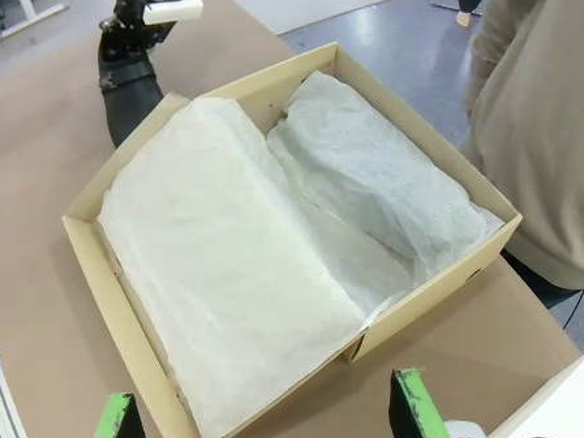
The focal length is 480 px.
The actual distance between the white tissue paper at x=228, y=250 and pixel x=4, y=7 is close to 2888 mm.
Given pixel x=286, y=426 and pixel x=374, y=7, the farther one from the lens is pixel x=374, y=7.
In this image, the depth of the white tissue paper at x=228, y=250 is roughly 434 mm.
